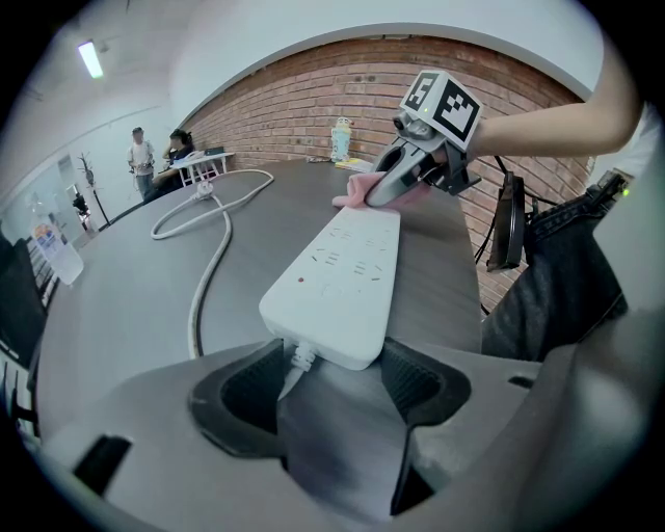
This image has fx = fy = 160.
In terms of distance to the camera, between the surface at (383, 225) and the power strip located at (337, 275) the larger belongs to the surface at (383, 225).
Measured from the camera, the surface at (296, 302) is 101 millimetres away.
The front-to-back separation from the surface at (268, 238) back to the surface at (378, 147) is 464 millimetres.
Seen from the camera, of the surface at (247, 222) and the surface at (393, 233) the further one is the surface at (247, 222).
